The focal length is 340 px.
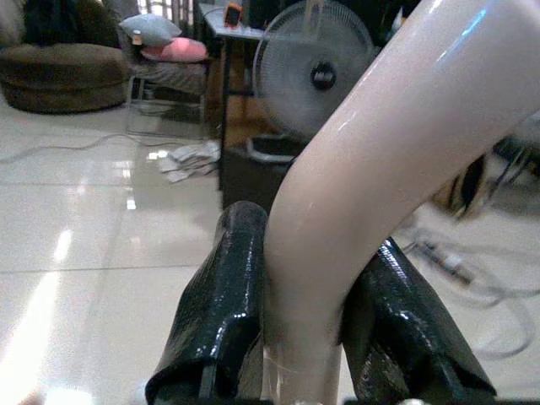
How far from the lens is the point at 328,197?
0.197 ft

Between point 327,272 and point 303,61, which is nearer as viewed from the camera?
point 327,272

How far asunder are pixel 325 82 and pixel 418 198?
109.9 centimetres

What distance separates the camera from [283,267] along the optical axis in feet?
0.220

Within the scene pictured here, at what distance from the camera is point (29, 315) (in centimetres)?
91.8

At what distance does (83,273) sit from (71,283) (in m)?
0.043

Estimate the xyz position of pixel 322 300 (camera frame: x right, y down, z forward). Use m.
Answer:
(0.011, 0.020, 0.068)

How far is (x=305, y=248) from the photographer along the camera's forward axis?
6.3 cm

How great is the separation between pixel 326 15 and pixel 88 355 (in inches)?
45.55

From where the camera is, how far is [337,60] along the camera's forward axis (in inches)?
42.52

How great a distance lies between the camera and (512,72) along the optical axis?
73mm

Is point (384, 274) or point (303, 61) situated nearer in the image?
point (384, 274)

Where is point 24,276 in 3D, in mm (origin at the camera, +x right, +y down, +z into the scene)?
(-726, 222, 1009)

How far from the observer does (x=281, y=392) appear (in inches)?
3.40

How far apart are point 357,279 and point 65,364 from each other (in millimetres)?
1004

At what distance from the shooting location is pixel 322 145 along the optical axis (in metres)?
0.063

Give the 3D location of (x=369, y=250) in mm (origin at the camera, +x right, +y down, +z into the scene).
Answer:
(19, 9, 63)

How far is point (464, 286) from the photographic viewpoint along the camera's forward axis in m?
1.192

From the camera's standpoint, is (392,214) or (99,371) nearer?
(392,214)

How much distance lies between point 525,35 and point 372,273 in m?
0.060
